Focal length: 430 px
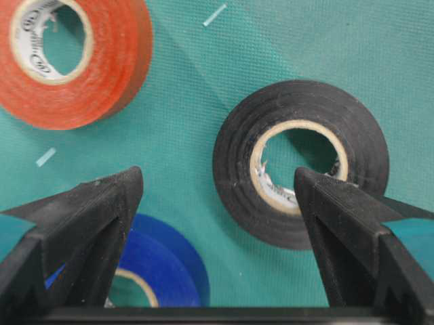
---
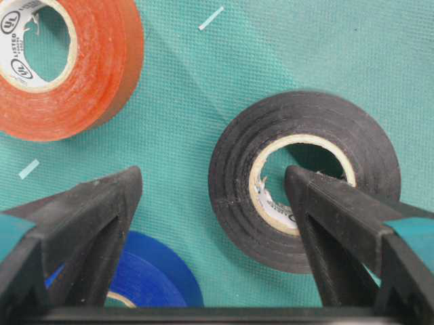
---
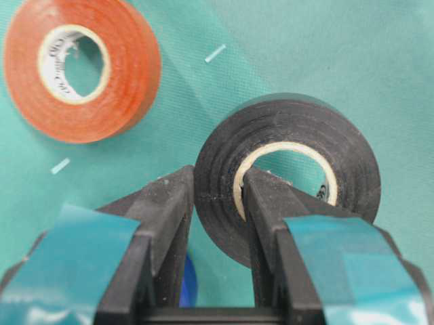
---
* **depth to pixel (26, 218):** 24.7 centimetres.
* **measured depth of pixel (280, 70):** 21.2 centimetres.
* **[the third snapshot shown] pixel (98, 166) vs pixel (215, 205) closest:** Pixel (215, 205).
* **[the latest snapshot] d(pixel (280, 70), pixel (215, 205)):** 8.6 centimetres.
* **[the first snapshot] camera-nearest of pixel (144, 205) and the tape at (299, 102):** The tape at (299, 102).
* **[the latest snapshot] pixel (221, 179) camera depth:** 15.8 centimetres.
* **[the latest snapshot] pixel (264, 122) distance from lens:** 15.3 centimetres.
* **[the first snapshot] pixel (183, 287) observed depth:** 18.7 centimetres.
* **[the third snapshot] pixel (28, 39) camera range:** 20.8 centimetres.
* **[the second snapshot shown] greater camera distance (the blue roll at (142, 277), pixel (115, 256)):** The blue roll at (142, 277).
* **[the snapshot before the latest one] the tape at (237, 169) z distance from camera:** 15.8 centimetres.
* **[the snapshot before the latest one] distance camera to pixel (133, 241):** 18.2 centimetres.
